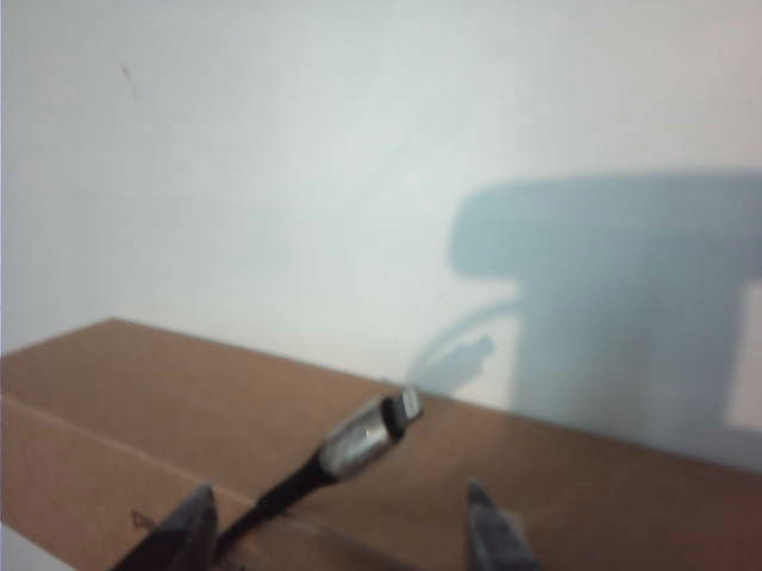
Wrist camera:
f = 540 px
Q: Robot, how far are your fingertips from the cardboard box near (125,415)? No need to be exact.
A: The gap is 10 centimetres.
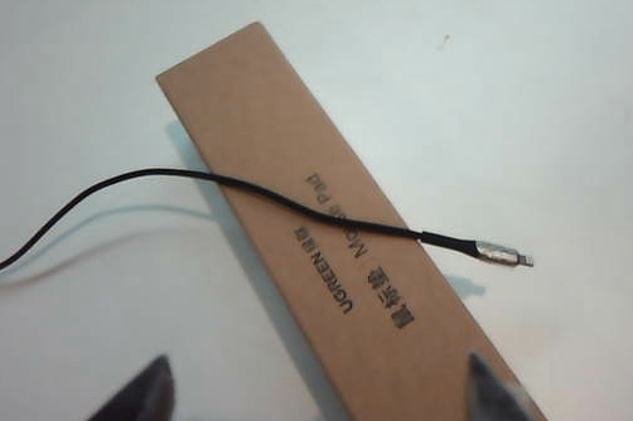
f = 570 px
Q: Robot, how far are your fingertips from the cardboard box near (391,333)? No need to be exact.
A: The gap is 16 centimetres.
